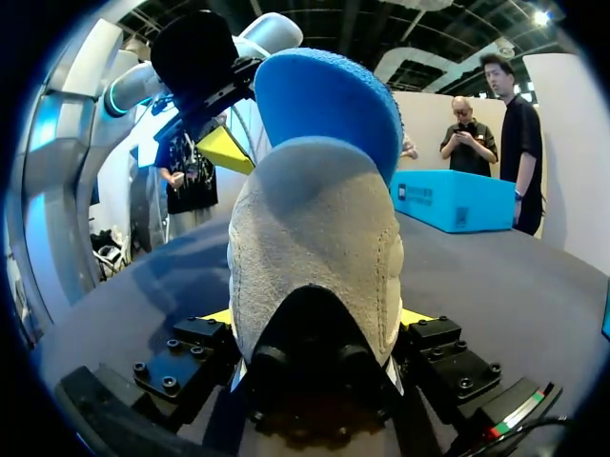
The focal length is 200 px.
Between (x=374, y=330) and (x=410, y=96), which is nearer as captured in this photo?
(x=374, y=330)

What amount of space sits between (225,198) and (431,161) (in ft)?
7.152

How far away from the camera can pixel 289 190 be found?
6.4cm

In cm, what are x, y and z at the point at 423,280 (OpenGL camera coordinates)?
(12.4, -5.4, -20.8)

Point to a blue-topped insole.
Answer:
(324,106)

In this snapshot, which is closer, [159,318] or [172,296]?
[159,318]

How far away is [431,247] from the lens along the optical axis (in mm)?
313

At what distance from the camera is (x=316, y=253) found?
0.206 feet

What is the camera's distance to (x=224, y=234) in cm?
42.2

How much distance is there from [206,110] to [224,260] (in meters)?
0.220

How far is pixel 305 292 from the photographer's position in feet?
0.195

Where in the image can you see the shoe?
[315, 248]

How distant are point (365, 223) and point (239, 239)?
0.044 meters

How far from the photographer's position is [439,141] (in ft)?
5.338

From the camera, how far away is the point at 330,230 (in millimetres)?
63

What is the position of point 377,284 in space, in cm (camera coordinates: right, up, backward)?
(2.0, -1.7, -6.5)

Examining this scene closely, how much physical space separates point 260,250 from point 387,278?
4.5cm

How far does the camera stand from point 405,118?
1650 mm

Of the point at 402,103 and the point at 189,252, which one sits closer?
the point at 189,252
